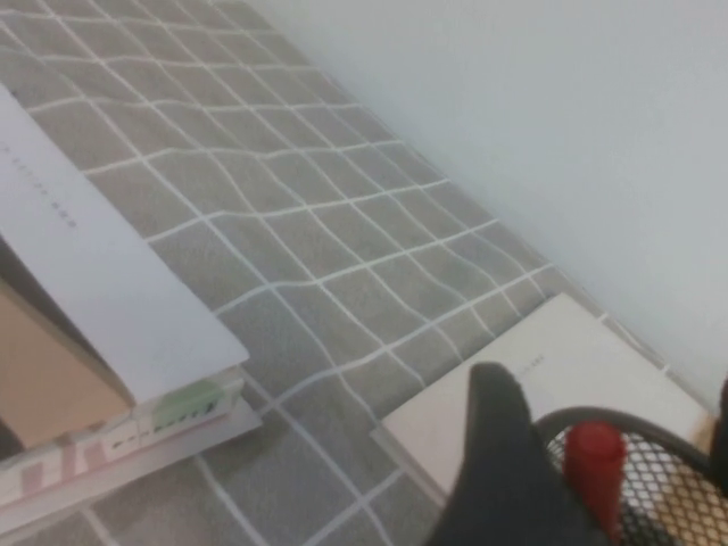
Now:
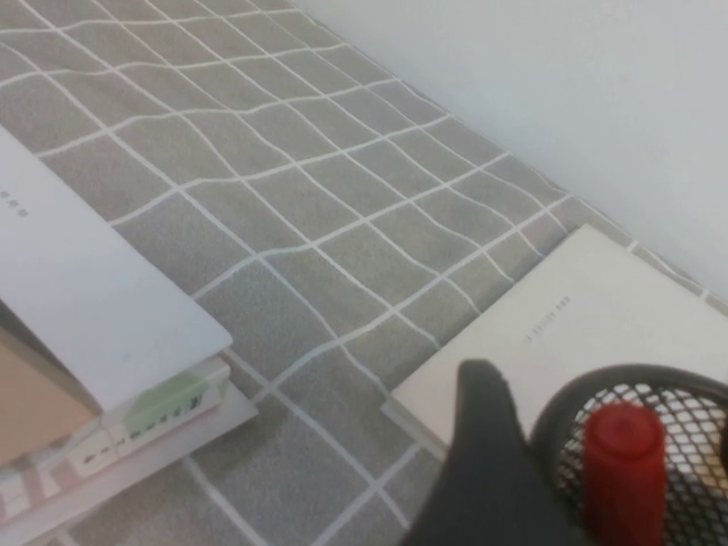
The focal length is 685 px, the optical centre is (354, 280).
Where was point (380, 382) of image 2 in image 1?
[371, 411]
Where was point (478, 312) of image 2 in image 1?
[461, 359]
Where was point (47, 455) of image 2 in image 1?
[84, 436]
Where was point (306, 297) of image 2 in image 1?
[310, 327]
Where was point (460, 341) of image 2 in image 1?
[444, 383]
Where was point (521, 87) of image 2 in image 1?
[514, 162]
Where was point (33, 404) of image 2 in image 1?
[77, 389]
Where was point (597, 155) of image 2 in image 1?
[578, 231]
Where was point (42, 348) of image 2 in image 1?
[86, 342]
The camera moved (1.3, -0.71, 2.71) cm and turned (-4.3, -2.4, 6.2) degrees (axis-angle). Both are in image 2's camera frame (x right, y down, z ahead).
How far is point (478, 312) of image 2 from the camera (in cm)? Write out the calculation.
Same point in image 1: (461, 359)
Lens distortion: small
Without the rotation = (461, 359) rotated by (4.3, 2.4, -6.2) degrees = (495, 294)
Shift in y = 294 − 312 = -18 px
Pixels from centre = 294 − 280 = 14 px
Depth = (focal length × move down − pixels from centre × move ahead) / shift = (685 × (-0.71) − 14 × 2.71) / (-18) = (-486.35 − 37.94) / (-18) = -524.29 / (-18) = 29.1 cm
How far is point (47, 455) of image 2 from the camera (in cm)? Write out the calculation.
Same point in image 1: (84, 436)
Lens distortion: small
Without the rotation = (84, 436) rotated by (4.3, 2.4, -6.2) degrees = (135, 407)
Shift in x = 135 − 47 = 88 px
Pixels from centre = 135 − 354 = -219 px
Depth = (focal length × move right − pixels from centre × move ahead) / shift = (685 × 1.3 − (-219) × 2.71) / 88 = (890.5 − (-593.49)) / 88 = 1483.99 / 88 = 16.9 cm
